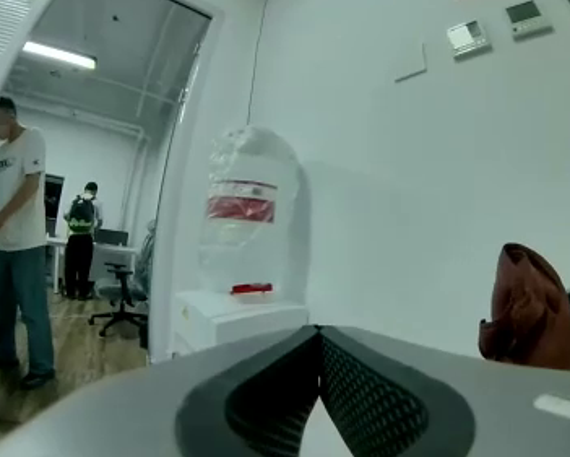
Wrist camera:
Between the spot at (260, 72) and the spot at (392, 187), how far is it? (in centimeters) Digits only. 105.1
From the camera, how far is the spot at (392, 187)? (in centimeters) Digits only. 52.8
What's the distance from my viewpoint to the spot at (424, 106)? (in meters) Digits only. 0.465
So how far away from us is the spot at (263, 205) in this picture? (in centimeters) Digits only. 62.7
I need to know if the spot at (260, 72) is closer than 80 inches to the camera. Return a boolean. true
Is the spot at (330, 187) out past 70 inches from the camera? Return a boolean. false
